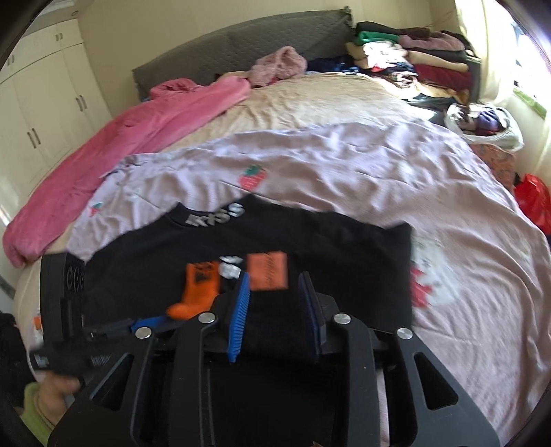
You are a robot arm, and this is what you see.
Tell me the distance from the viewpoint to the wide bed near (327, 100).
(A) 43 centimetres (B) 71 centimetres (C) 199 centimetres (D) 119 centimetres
(B) 71 centimetres

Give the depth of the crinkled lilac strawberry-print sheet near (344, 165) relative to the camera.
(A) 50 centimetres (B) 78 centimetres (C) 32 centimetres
(C) 32 centimetres

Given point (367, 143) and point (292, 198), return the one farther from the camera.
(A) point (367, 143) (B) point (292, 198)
(A) point (367, 143)

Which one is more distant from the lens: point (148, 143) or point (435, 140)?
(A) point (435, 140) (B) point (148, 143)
(B) point (148, 143)

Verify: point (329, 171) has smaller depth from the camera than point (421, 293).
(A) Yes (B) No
(B) No

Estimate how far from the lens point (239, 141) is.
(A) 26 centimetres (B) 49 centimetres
(B) 49 centimetres

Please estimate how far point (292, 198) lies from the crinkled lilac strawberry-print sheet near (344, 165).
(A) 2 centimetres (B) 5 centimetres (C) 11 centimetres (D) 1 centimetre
(C) 11 centimetres

